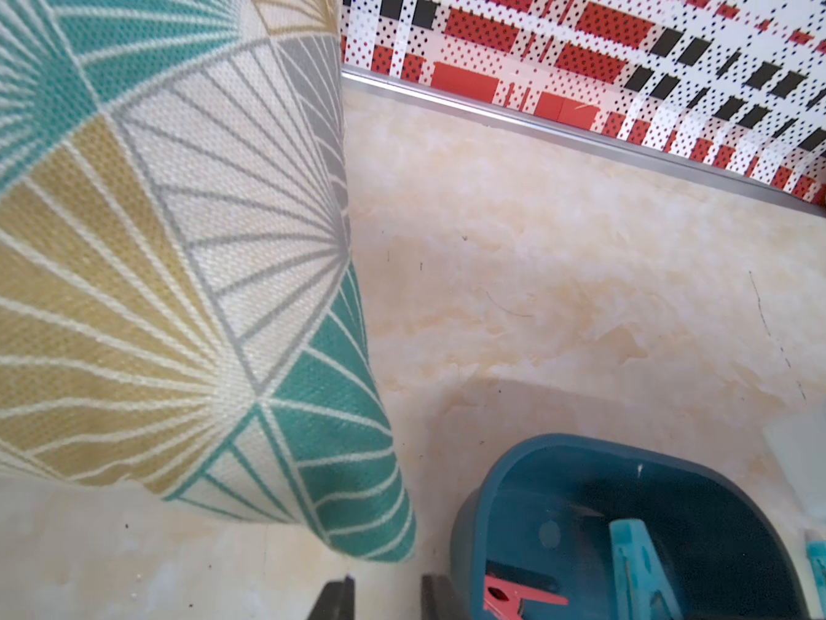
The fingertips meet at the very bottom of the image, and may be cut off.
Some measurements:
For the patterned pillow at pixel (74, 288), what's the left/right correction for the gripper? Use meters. Left 0.073m.
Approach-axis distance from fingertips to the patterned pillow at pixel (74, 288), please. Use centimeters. 3.2cm.
